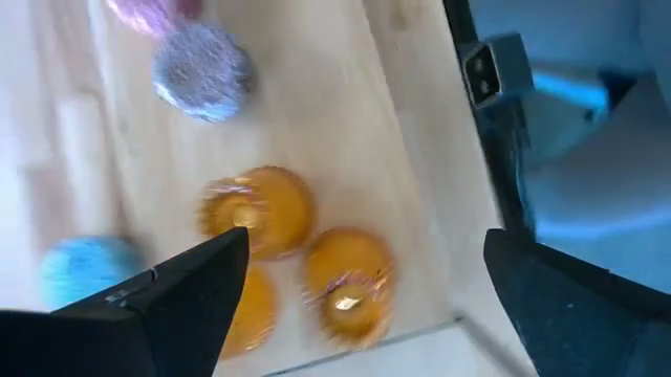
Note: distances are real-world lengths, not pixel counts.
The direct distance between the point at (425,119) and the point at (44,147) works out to 0.339 m.
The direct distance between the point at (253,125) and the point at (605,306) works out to 0.233 m.
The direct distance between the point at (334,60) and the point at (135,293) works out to 0.229 m.
